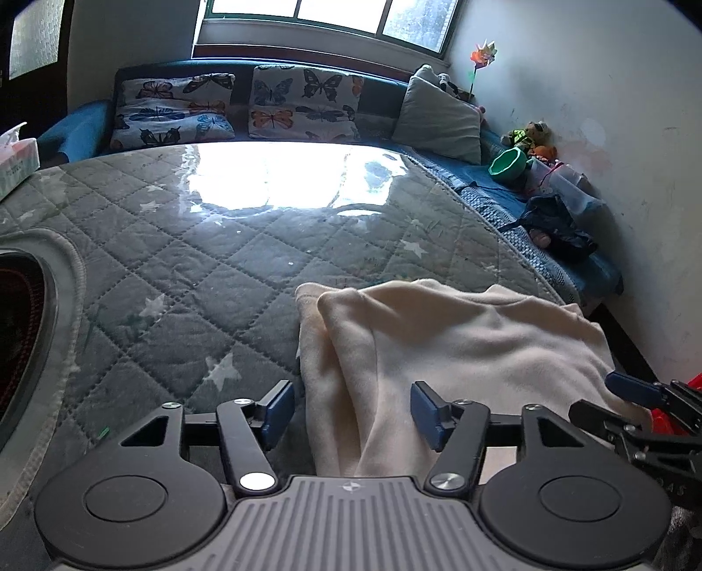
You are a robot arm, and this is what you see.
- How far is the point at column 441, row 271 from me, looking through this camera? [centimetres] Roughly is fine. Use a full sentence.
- The camera is separated from the point at column 441, row 271 by 30 centimetres.
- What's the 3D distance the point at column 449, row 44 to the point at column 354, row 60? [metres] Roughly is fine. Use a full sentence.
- The segment joining the point at column 449, row 44 and the point at column 354, row 60 has a length of 1.07 metres.
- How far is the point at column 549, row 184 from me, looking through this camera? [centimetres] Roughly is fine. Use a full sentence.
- In camera coordinates, the point at column 549, row 184 has a depth of 143 centimetres.
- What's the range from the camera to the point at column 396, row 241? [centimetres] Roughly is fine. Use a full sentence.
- The estimated depth of the point at column 396, row 241 from the camera is 32 centimetres.
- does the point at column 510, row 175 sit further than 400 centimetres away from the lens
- no
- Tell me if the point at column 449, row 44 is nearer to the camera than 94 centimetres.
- no
